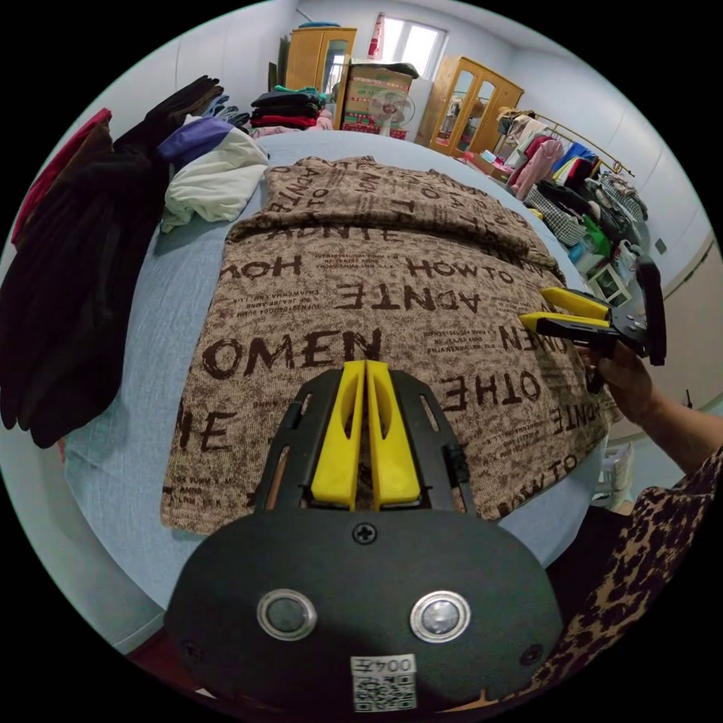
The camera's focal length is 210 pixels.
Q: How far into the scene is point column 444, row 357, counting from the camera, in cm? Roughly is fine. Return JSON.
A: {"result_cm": 21}
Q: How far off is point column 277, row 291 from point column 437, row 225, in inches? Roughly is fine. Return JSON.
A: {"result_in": 10}
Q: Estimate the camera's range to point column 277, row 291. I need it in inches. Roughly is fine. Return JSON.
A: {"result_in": 8}
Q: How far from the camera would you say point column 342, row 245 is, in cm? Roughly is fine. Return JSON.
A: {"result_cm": 24}
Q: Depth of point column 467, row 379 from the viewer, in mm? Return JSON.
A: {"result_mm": 201}
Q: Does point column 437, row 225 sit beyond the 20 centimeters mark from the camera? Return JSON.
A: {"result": true}
